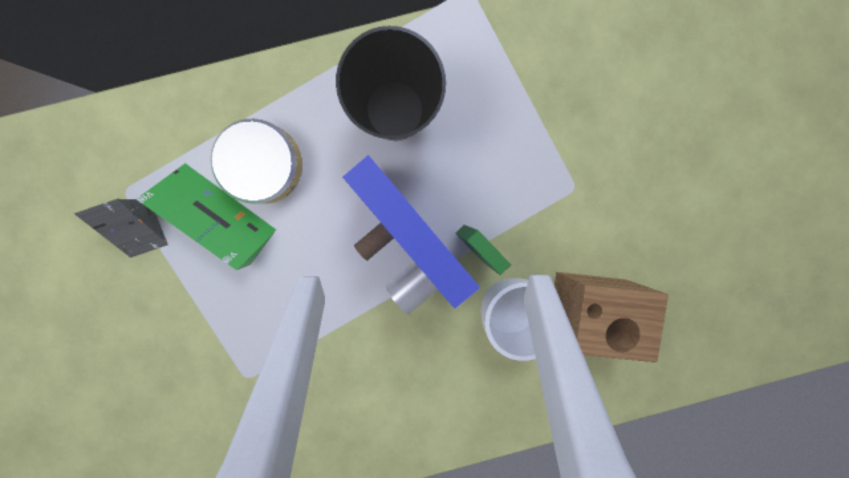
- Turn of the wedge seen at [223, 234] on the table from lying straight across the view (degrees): 37
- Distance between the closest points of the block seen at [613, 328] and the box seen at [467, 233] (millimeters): 79
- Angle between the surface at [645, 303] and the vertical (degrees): 90
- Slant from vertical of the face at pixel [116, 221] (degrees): 46
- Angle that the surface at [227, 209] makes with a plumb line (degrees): 52
